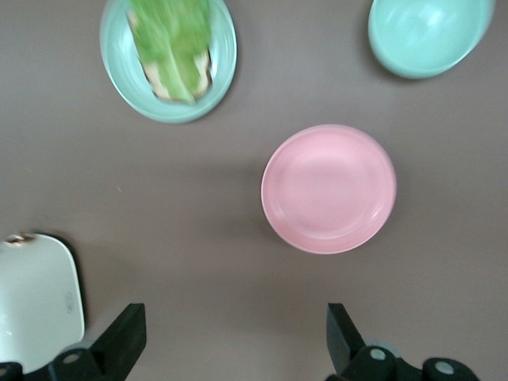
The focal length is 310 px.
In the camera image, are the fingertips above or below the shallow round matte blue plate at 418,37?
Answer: below
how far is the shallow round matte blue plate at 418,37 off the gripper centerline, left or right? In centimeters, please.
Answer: right 23.1
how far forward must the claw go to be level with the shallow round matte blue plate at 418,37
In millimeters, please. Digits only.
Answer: 274
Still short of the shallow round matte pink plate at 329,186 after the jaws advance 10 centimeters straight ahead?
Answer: yes
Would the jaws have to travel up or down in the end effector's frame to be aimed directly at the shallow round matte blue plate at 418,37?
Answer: up
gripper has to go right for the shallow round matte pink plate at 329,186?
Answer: yes
